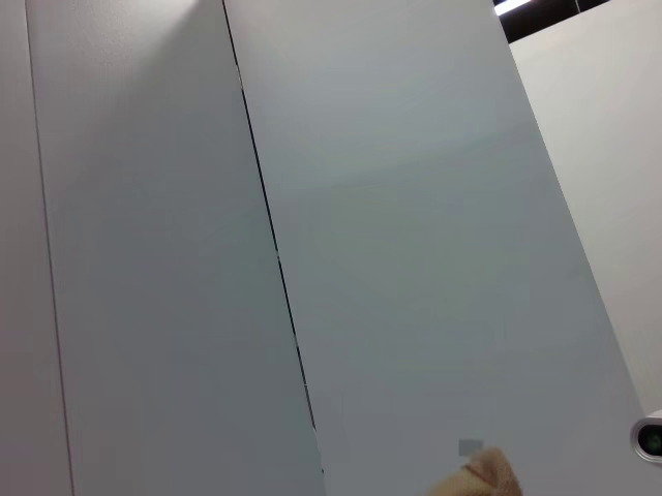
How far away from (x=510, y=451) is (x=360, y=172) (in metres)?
0.439

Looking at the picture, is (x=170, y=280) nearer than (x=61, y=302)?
No

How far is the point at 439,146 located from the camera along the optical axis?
907mm

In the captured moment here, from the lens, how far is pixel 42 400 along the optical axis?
1.668 ft

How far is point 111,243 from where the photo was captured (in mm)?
635

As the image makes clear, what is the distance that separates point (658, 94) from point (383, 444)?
108.5cm

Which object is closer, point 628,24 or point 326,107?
point 326,107

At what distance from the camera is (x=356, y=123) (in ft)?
3.159

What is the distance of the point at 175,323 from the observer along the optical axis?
694 mm

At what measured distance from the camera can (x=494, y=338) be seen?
32.89 inches

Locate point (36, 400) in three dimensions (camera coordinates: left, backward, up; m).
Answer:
(0.227, -0.503, -0.119)

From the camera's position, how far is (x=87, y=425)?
0.543 metres

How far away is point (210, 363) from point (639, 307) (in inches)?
42.12

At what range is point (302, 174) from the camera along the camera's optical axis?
0.987 metres

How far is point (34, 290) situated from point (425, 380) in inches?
20.64

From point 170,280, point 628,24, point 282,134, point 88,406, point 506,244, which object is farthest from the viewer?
point 628,24

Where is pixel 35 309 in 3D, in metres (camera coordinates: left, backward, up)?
(0.238, -0.526, -0.049)

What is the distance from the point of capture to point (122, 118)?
0.715m

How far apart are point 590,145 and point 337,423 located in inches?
38.52

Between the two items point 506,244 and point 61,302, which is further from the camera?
point 506,244

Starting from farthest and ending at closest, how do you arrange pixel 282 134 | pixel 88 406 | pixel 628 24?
pixel 628 24 > pixel 282 134 > pixel 88 406

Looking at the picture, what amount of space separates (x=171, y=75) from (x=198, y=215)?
19.6 cm

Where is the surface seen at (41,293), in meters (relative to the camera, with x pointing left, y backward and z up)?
(0.238, -0.536, -0.037)
